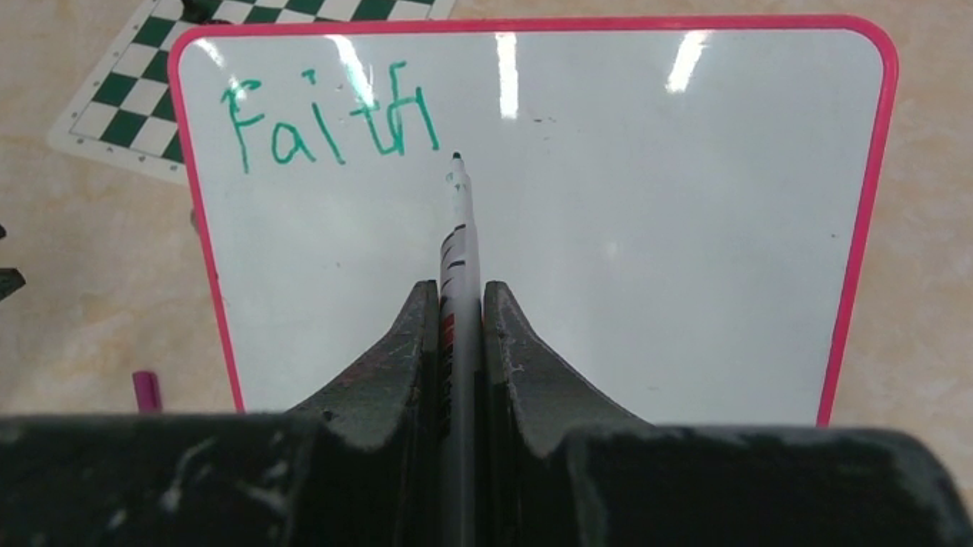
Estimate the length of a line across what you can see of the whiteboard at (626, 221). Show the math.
Actual size ≈ 34.6 cm
Edge pixels: (201, 227), (868, 219)
Size in pixels = √((868 − 201)² + (227 − 219)²) = 667 px
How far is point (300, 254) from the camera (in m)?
0.349
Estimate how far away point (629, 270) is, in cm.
31.1
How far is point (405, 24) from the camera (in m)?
0.292
